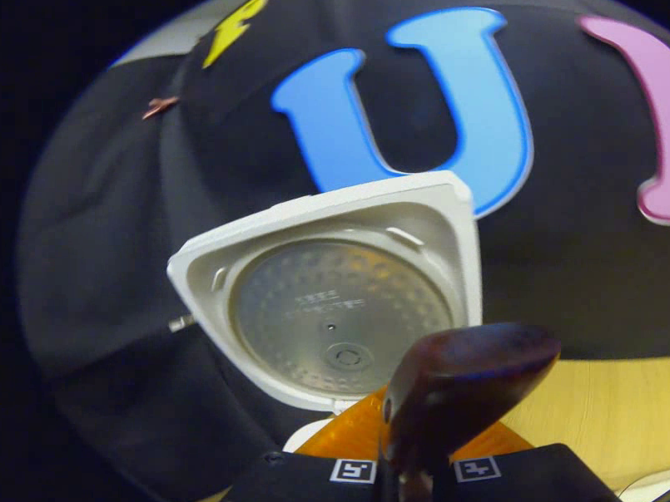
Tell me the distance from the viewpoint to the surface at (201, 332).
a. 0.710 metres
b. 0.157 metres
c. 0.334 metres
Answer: a. 0.710 metres
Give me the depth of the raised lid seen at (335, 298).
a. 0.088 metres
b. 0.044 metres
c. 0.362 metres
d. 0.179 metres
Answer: d. 0.179 metres
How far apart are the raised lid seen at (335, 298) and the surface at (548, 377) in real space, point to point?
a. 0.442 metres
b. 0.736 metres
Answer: a. 0.442 metres
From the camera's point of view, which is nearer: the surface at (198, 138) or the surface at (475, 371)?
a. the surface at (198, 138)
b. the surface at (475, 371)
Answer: b. the surface at (475, 371)
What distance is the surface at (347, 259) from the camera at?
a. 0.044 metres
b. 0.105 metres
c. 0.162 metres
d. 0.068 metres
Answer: c. 0.162 metres
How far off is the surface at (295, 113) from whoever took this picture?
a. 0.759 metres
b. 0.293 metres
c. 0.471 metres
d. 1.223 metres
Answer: b. 0.293 metres
